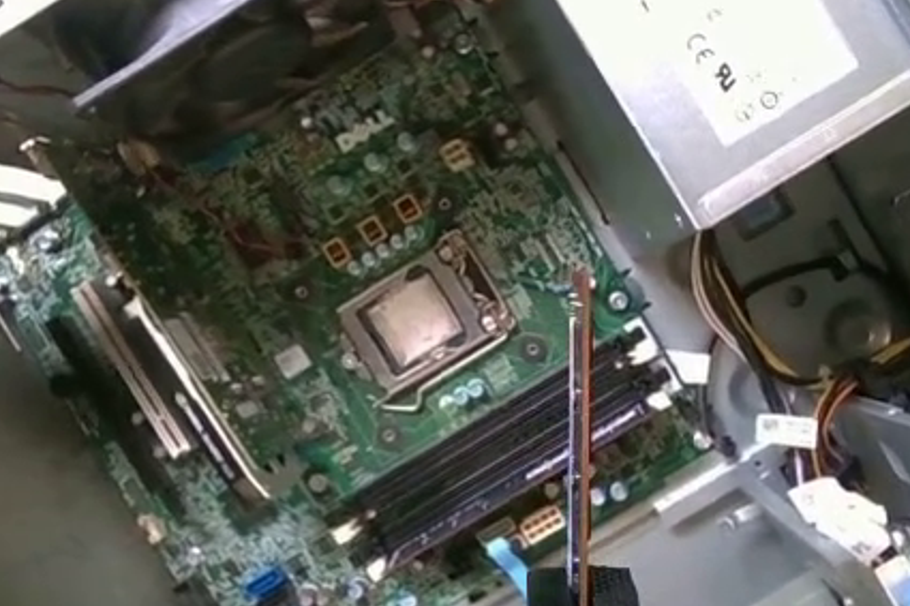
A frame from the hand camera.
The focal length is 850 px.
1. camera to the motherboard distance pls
I'd say 380 mm.
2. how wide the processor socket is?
It's about 66 mm across.
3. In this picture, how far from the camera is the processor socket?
Estimated at 374 mm.
